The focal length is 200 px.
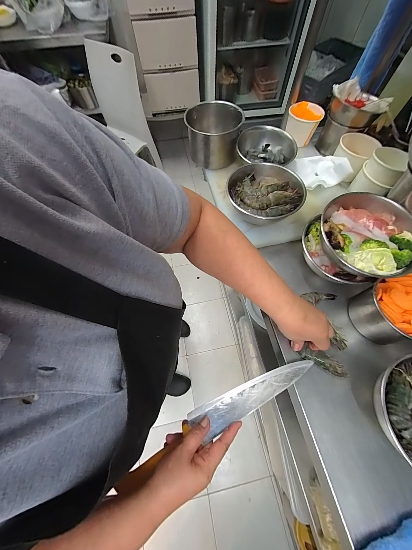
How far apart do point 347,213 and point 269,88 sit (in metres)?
1.631

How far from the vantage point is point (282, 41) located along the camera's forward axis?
4.106 ft

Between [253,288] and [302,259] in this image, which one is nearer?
[253,288]

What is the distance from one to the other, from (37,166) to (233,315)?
1262 millimetres

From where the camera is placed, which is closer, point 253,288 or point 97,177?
point 97,177

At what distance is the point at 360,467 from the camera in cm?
31.5

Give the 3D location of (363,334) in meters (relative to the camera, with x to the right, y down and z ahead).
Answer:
(0.314, 0.117, 0.397)

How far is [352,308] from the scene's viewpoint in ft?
1.368

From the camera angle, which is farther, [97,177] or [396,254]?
[396,254]

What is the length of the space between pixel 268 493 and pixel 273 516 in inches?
3.07

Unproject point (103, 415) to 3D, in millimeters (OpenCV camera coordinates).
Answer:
(-96, 132, 187)

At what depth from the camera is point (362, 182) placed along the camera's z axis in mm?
513

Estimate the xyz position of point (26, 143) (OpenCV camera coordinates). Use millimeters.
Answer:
(-98, -72, 109)

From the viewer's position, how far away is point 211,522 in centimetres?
89.6

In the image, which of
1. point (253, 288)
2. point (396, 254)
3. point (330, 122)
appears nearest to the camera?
point (253, 288)

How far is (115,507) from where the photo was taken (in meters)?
0.249

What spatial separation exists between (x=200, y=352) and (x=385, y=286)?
1.020 m

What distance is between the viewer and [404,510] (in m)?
0.289

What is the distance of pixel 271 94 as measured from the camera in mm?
1458

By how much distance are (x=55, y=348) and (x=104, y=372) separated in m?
0.045

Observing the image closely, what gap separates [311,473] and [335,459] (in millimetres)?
357

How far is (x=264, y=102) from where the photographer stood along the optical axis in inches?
58.23

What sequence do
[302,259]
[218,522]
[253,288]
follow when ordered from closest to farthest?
[253,288] < [302,259] < [218,522]
